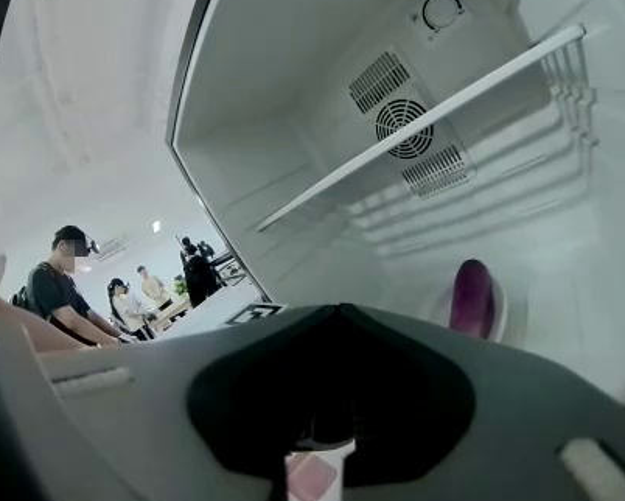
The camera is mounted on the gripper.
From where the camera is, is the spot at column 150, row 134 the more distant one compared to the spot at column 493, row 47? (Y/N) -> Y
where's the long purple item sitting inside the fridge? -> It's on a white dish.
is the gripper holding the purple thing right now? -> no, not holding it
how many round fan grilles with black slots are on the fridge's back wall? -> There is one.
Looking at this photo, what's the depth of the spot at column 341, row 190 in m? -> Somewhere near 0.410 meters.
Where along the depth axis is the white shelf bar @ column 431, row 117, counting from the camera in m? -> Estimated at 0.108 meters.
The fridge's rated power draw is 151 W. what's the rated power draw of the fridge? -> 151 W
